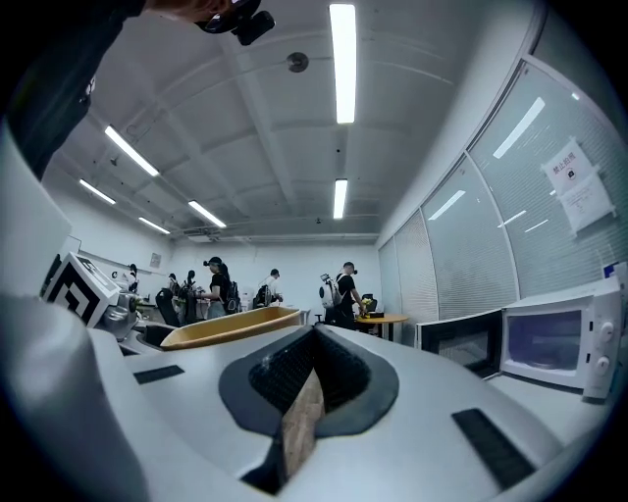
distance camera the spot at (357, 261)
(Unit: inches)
152.2 inches
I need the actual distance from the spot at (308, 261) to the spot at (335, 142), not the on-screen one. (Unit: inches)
111.8 inches
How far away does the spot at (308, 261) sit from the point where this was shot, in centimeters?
399.0 centimeters
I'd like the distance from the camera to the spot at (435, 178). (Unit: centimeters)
145.6 centimeters
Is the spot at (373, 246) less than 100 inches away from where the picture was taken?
no
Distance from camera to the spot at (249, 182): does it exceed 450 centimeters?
no
